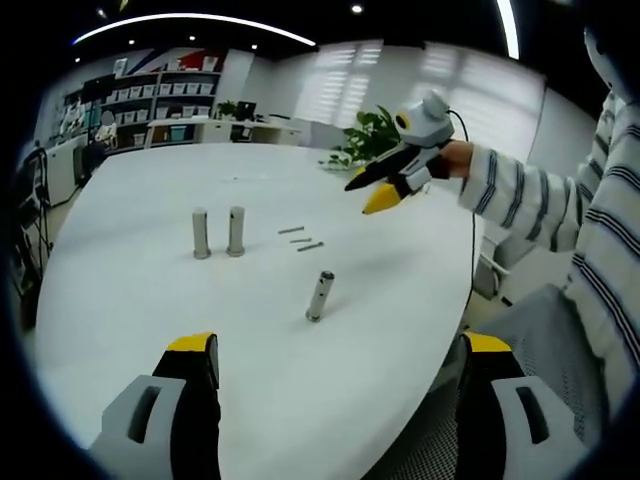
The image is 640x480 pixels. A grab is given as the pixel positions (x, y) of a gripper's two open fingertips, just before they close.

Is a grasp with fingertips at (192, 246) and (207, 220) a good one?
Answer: Yes

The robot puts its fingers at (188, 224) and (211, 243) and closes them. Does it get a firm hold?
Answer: Yes

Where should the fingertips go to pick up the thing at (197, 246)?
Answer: [[191, 238], [211, 228]]

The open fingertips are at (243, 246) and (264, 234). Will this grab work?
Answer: No

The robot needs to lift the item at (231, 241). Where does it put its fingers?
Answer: [[217, 236], [252, 225]]

